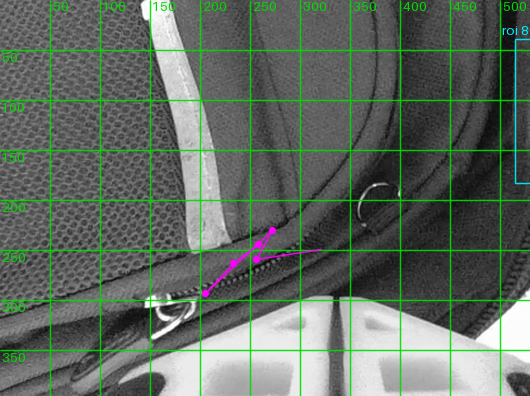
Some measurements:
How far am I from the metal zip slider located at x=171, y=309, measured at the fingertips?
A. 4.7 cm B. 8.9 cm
A
